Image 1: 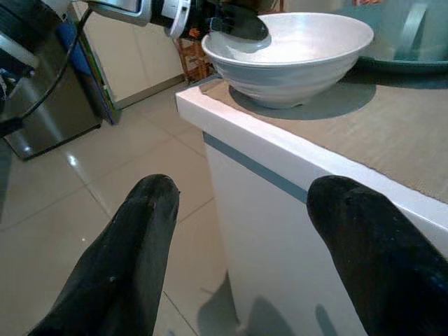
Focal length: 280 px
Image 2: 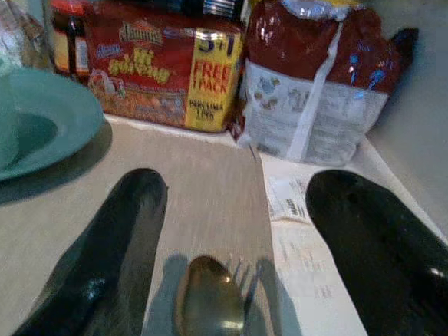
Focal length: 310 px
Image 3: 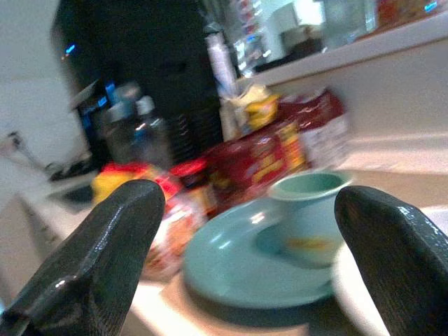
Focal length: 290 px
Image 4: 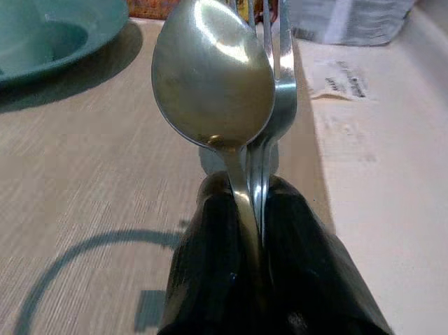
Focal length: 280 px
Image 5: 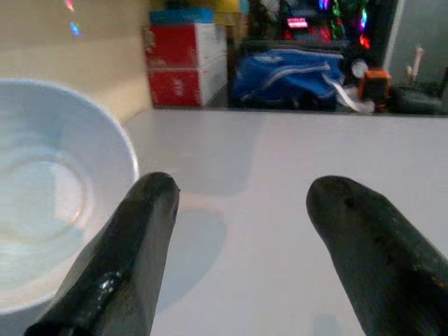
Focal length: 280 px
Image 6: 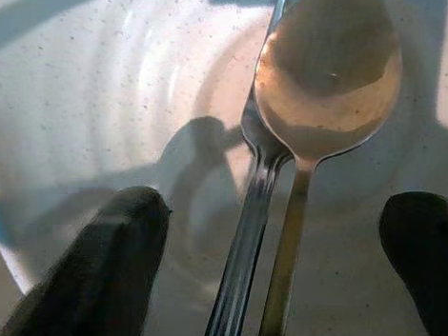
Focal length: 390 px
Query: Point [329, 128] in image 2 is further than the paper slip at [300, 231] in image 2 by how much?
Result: 0.077 m.
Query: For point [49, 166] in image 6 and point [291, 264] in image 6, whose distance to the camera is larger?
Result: Point [49, 166] in image 6.
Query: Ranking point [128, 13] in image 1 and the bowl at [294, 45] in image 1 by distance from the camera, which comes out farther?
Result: The bowl at [294, 45] in image 1.
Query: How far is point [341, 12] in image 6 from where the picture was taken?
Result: 0.111 m.
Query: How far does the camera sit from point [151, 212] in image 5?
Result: 0.074 m.
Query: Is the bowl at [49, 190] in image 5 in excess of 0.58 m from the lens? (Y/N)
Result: N.
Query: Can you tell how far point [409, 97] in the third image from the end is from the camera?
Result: 0.243 m.
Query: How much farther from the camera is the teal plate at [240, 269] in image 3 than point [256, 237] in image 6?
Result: 0.222 m.
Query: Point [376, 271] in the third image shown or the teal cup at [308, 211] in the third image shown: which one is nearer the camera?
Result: Point [376, 271] in the third image shown.
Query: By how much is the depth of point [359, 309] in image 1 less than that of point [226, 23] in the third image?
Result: 0.760 m.
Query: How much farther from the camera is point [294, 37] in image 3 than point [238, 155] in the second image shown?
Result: 0.472 m.
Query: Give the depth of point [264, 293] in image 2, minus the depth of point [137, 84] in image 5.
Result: -0.530 m.
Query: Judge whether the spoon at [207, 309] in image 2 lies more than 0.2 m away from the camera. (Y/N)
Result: N.
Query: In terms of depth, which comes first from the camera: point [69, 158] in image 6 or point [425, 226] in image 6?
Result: Point [425, 226] in image 6.
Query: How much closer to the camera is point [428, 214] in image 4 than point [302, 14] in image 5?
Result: 0.956 m.
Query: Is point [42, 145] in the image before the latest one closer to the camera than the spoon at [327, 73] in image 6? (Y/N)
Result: N.
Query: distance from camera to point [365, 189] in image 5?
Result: 0.084 m.
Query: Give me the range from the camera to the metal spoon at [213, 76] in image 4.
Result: 0.100 m.
